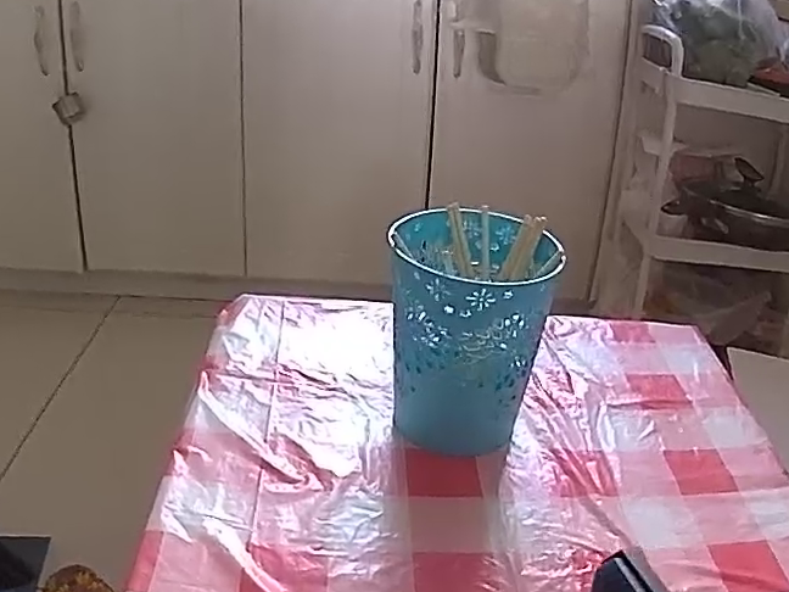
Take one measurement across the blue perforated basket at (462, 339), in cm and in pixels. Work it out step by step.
Physical size ~ 10.6 cm
Edges: (394, 320), (536, 354)
Size in the image = sqrt((536 - 394)**2 + (354 - 320)**2) = 146 px
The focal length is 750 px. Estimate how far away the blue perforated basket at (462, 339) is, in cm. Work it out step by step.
Depth = focal length * physical size / size in the image = 750 * 10.6 / 146 = 54.5 cm
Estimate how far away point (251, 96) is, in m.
1.41
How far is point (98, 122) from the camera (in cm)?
147.4
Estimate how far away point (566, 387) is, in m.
0.65
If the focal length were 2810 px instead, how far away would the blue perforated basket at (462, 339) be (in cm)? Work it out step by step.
Depth = focal length * physical size / size in the image = 2810 * 10.6 / 146 = 204.0 cm
